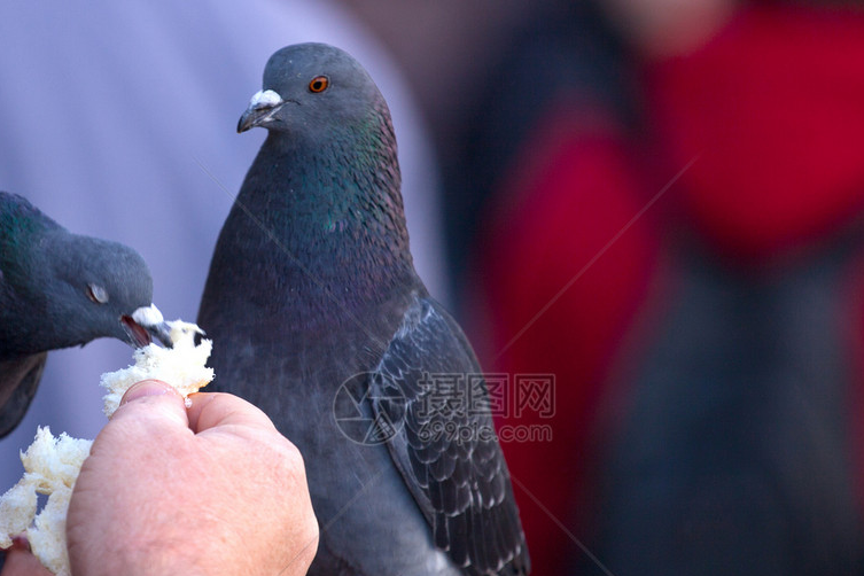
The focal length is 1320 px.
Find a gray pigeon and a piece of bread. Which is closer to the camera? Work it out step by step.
Gray pigeon: pixel (359, 356), depth: about 49.1 cm
Piece of bread: pixel (70, 452), depth: about 39.9 cm
Depths: 39.9 < 49.1
Closer: piece of bread
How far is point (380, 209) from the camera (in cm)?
49.2
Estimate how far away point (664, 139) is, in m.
0.531
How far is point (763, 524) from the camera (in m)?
0.547
